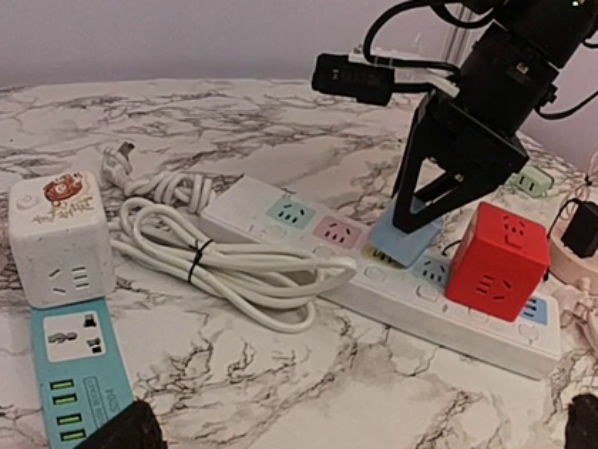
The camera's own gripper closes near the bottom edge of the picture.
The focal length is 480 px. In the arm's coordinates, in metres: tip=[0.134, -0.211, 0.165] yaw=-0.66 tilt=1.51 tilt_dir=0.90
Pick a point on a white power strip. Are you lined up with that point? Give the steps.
White power strip: pixel (405, 300)
Going straight down, the gripper lands: below the picture
Error right in the picture ~ 0.068 m
Error up in the picture ~ 0.202 m
Picture right, in the arm's axes = (cos(yaw), sin(yaw)) = (cos(-0.66), sin(-0.66)) = (0.790, -0.613)
Picture up, in the arm's axes = (-sin(yaw), cos(yaw)) = (0.613, 0.790)
Move = error right * picture right + error up * picture up = 0.068 * (0.790, -0.613) + 0.202 * (0.613, 0.790) = (0.178, 0.118) m
New position = tip + move = (0.134, -0.211) + (0.178, 0.118) = (0.312, -0.093) m
Distance to move = sqrt(0.178**2 + 0.118**2) = 0.214 m
Lined up (within 0.02 m)? 0.214 >= 0.02, so no
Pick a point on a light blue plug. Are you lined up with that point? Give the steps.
Light blue plug: pixel (402, 247)
Going straight down, the gripper lands: below the picture
Error right in the picture ~ 0.060 m
Error up in the picture ~ 0.234 m
Picture right, in the arm's axes = (cos(yaw), sin(yaw)) = (cos(-0.66), sin(-0.66)) = (0.790, -0.613)
Picture up, in the arm's axes = (-sin(yaw), cos(yaw)) = (0.613, 0.790)
Move = error right * picture right + error up * picture up = 0.060 * (0.790, -0.613) + 0.234 * (0.613, 0.790) = (0.191, 0.148) m
New position = tip + move = (0.134, -0.211) + (0.191, 0.148) = (0.325, -0.063) m
Distance to move = sqrt(0.191**2 + 0.148**2) = 0.242 m
Lined up (within 0.02 m)? 0.242 >= 0.02, so no
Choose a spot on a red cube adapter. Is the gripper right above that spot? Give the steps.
Red cube adapter: pixel (500, 264)
Going straight down, the gripper lands: below the picture
Error right in the picture ~ 0.123 m
Error up in the picture ~ 0.203 m
Picture right, in the arm's axes = (cos(yaw), sin(yaw)) = (cos(-0.66), sin(-0.66)) = (0.790, -0.613)
Picture up, in the arm's axes = (-sin(yaw), cos(yaw)) = (0.613, 0.790)
Move = error right * picture right + error up * picture up = 0.123 * (0.790, -0.613) + 0.203 * (0.613, 0.790) = (0.222, 0.085) m
New position = tip + move = (0.134, -0.211) + (0.222, 0.085) = (0.356, -0.126) m
Distance to move = sqrt(0.222**2 + 0.085**2) = 0.238 m
Lined up (within 0.02 m)? 0.238 >= 0.02, so no
